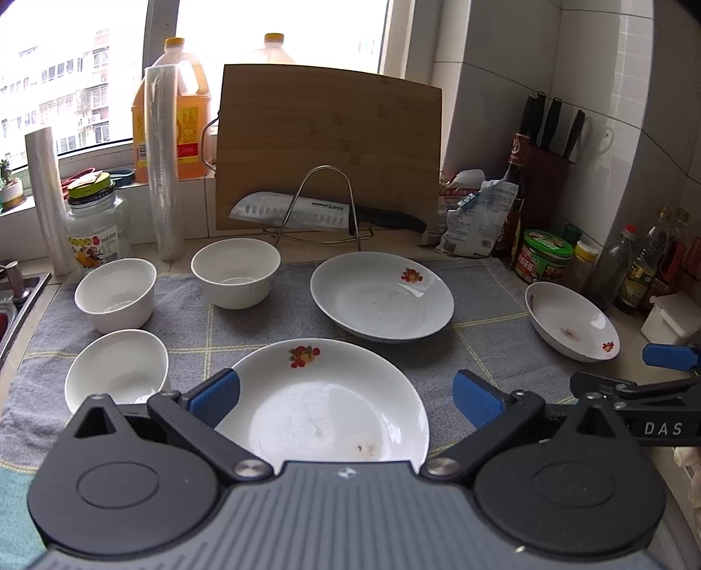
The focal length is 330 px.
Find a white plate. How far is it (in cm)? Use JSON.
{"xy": [383, 297], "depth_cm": 43.6}
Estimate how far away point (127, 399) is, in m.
0.250
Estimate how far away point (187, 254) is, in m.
0.485
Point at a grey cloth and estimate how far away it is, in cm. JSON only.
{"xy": [490, 337], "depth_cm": 40.0}
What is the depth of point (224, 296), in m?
0.351
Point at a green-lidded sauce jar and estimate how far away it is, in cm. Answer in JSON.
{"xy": [543, 254], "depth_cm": 49.0}
